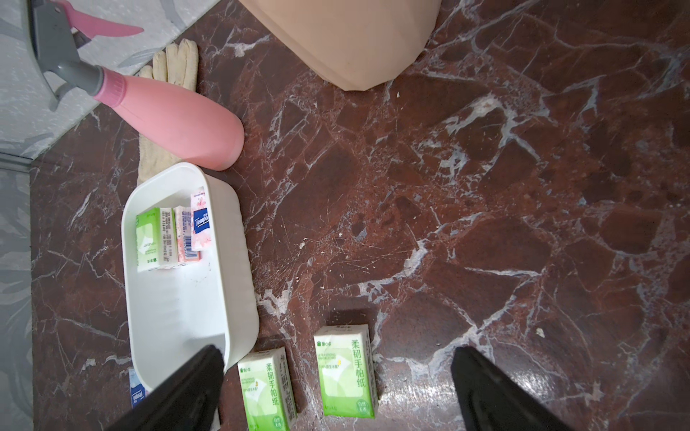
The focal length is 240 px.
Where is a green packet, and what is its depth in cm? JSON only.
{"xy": [341, 343], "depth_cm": 24.3}
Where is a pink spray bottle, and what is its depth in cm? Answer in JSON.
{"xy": [171, 114], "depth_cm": 26.8}
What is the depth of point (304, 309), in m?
0.29
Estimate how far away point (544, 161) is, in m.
0.22
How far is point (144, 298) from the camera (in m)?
0.33
